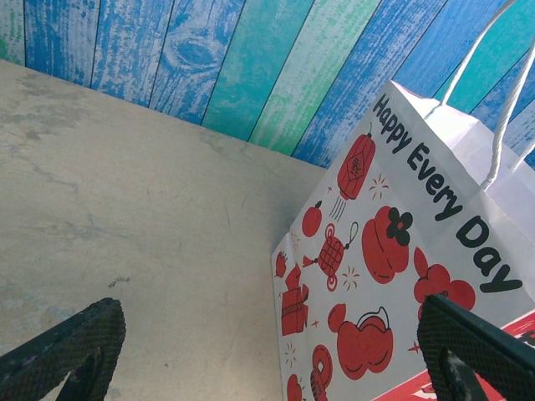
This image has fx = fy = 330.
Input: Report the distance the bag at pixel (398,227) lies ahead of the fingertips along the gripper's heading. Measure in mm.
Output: 125
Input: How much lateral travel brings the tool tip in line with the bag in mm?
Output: right: 89
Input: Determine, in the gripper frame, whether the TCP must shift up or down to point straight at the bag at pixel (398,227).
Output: down
